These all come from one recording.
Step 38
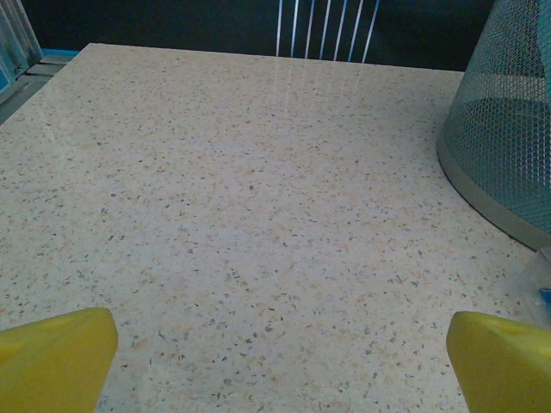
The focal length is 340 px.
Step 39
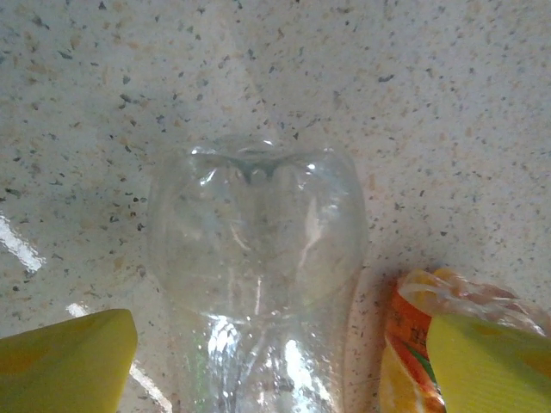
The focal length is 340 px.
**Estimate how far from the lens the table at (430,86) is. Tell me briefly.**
Close to 15.2 centimetres.

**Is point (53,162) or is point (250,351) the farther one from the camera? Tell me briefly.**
Point (250,351).

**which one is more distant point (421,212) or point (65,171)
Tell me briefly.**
That's point (421,212).

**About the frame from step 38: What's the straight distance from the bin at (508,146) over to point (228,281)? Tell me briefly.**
I get 20.3 centimetres.

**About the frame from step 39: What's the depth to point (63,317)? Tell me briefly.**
Maybe 11.7 centimetres.

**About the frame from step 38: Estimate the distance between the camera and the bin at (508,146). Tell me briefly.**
The depth is 22.2 centimetres.

